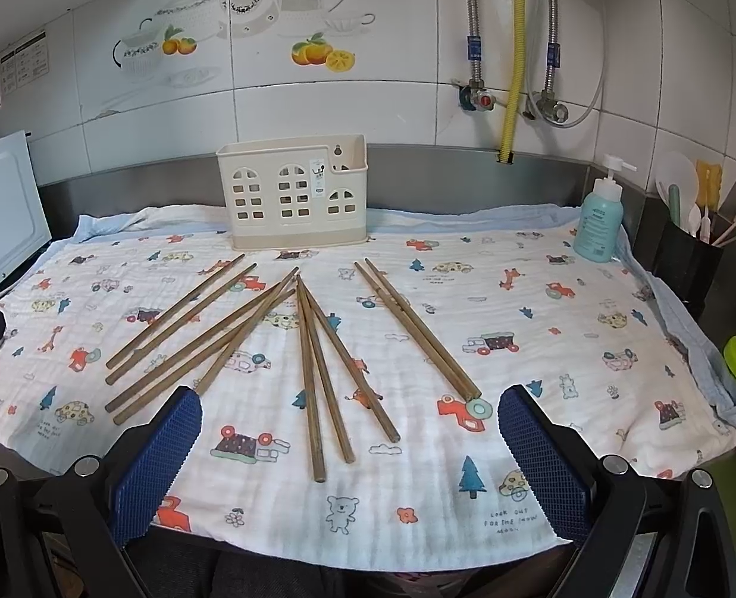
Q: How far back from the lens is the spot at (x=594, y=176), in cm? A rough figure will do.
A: 55
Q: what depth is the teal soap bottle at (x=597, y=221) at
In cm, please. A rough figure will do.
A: 46
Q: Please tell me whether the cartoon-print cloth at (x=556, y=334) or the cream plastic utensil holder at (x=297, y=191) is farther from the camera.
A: cream plastic utensil holder
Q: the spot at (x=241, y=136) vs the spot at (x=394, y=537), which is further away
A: spot at (x=241, y=136)
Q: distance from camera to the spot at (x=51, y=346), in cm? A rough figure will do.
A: 30
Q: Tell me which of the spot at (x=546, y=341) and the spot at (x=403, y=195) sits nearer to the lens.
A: spot at (x=546, y=341)
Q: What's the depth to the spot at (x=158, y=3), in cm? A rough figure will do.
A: 38
